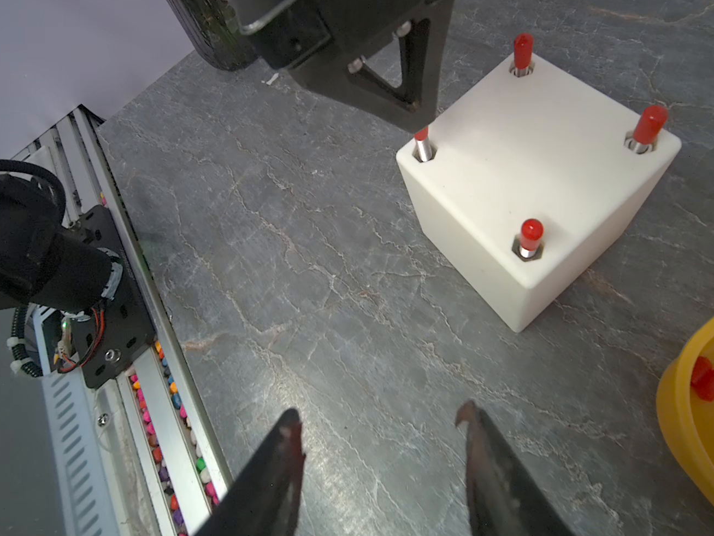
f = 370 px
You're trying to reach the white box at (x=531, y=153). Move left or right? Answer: Right.
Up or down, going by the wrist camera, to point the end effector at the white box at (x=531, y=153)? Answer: Up.
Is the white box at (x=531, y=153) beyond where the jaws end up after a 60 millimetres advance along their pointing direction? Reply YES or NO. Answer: YES.
